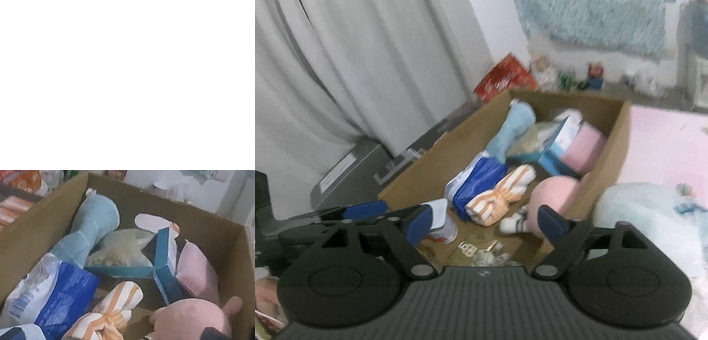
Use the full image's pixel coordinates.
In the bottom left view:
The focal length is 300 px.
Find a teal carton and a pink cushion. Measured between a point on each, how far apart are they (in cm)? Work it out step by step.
Teal carton: at (165, 261), depth ~ 40.0 cm
Pink cushion: at (197, 273), depth ~ 40.5 cm
Difference in the image plane ~ 4.9 cm
Depth difference = 40.5 - 40.0 = 0.5 cm
Straight-line distance = sqrt(difference in the image plane**2 + depth difference**2) = sqrt(4.9**2 + 0.5**2) = 4.9 cm
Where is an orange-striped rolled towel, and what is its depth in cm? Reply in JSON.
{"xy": [102, 325], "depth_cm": 31.6}
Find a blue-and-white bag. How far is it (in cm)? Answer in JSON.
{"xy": [55, 297], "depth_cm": 32.5}
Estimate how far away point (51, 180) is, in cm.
161.7
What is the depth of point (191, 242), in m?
0.481
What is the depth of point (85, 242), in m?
0.412
